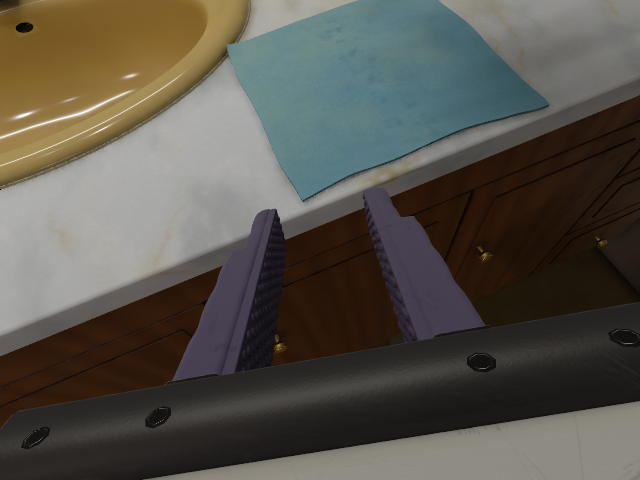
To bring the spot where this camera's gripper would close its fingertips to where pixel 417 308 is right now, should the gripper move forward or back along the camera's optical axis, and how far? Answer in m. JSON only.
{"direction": "back", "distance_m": 0.103}

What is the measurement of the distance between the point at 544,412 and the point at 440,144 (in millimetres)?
312

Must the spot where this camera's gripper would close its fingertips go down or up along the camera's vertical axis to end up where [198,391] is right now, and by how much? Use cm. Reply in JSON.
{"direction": "down", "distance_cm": 3.9}

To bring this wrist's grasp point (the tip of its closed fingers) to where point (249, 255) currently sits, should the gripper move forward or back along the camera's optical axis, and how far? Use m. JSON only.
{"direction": "back", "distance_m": 0.052}

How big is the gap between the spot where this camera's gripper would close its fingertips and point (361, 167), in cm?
14.1

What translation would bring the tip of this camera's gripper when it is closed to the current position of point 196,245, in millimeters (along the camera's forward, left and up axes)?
(109, 99, -14)

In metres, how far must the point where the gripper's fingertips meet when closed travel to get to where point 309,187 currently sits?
0.127

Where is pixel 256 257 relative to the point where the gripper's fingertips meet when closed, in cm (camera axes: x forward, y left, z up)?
(-5.3, 2.6, -1.7)

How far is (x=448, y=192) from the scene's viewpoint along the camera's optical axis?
0.473m

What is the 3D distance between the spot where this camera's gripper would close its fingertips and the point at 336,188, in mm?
128

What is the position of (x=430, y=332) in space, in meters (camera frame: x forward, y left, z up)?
(0.095, -0.026, -0.022)

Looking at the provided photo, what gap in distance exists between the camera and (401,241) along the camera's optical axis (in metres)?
0.140

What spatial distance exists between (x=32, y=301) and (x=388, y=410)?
13.10 inches

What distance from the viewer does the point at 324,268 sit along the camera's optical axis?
0.506 meters

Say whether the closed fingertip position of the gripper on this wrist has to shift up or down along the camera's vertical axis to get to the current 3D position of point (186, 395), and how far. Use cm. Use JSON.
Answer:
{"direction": "down", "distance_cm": 4.0}

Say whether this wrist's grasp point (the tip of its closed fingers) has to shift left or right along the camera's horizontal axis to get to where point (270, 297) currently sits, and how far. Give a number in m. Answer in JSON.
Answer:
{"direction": "left", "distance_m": 0.020}

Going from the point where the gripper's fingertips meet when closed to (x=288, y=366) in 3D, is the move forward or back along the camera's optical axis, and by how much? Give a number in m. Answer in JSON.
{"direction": "back", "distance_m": 0.129}

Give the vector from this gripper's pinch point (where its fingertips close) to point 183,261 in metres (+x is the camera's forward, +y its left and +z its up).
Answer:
(0.104, 0.108, -0.027)

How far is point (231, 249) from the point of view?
1.063ft

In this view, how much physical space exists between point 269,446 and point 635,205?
1.061 m
